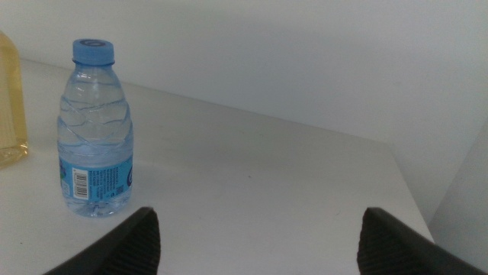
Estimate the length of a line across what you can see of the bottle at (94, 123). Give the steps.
Actual size ≈ 16.8 cm
Opposite edges: (92, 38), (98, 216)
Apparent size = √((98 − 92)² + (216 − 38)²) = 178 px
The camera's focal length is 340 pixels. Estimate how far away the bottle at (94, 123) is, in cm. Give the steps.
Distance from the camera = focal length × actual size ÷ apparent size = 340 × 16.8 ÷ 178 = 32.1 cm
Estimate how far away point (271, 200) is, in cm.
42.5
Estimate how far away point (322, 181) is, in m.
0.49
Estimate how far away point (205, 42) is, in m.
0.61
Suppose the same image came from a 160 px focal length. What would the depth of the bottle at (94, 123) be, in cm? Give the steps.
Distance from the camera = focal length × actual size ÷ apparent size = 160 × 16.8 ÷ 178 = 15.1 cm
